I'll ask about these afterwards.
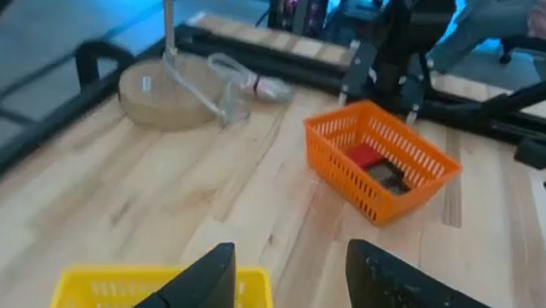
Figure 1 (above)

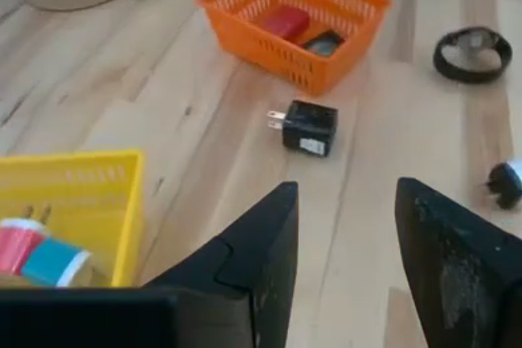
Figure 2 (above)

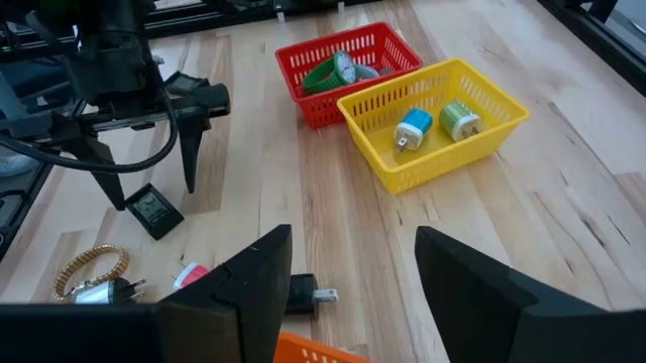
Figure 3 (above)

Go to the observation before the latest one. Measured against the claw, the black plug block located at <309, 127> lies left.
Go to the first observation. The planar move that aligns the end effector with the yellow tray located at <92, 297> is 14.3 centimeters left and 13.0 centimeters down.
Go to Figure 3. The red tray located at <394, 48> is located 36.7 centimeters from the end effector's fingertips.
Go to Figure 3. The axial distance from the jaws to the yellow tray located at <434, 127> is 28.0 centimeters.
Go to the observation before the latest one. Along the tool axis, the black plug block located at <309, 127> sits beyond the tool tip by 21.7 centimeters.
